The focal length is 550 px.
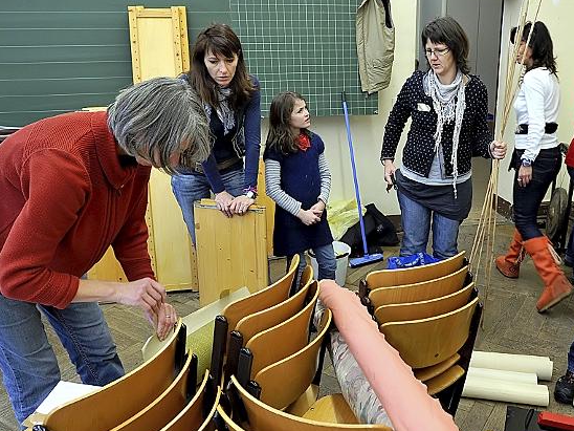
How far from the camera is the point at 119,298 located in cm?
152

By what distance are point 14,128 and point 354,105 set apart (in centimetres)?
234

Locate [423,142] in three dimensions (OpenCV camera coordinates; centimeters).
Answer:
(66, -35, 261)

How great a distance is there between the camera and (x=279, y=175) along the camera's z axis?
113 inches

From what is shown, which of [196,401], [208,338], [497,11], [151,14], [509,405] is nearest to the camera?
[196,401]

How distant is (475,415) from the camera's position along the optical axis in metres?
2.29

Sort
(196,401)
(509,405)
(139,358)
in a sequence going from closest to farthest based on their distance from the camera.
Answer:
(196,401), (509,405), (139,358)

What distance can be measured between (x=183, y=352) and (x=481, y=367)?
1.61 m

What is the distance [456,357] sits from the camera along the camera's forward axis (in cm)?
189

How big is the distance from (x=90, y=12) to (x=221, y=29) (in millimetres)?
1658

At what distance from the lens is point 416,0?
13.2 ft

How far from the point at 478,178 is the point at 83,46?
14.2ft

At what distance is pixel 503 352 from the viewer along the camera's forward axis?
2.72 metres

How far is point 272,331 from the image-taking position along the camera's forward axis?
147 cm

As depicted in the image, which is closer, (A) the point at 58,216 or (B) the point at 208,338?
(A) the point at 58,216

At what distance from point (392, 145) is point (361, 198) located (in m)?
1.66

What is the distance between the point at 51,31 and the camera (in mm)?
3711

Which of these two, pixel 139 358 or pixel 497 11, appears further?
pixel 497 11

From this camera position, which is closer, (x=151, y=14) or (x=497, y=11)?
(x=151, y=14)

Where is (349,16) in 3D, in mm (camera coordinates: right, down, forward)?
(450, -1427, 3908)

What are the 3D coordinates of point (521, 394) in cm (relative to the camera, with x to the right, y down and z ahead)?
(101, 77, 231)

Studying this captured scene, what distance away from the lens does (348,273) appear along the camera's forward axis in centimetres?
381

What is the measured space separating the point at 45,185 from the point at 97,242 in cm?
35
